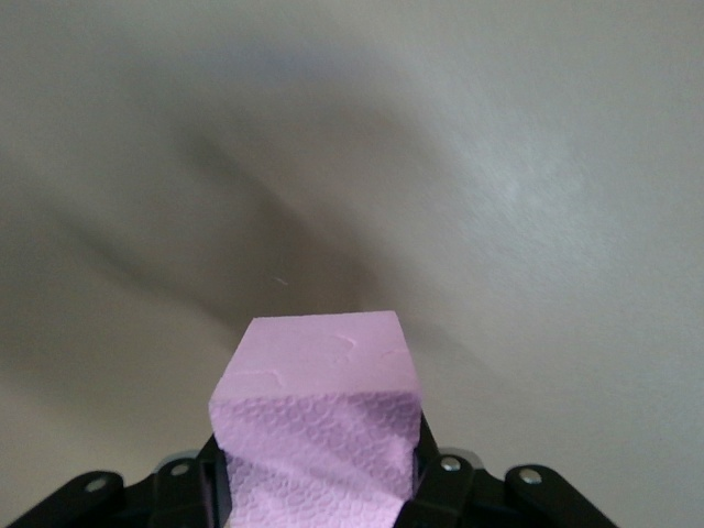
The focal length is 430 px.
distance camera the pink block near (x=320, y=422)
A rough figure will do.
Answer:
118 millimetres
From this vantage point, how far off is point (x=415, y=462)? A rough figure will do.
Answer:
122 millimetres
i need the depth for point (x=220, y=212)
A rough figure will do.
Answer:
214 millimetres
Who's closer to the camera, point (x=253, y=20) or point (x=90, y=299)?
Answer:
point (x=253, y=20)
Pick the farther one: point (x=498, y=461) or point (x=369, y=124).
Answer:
point (x=498, y=461)
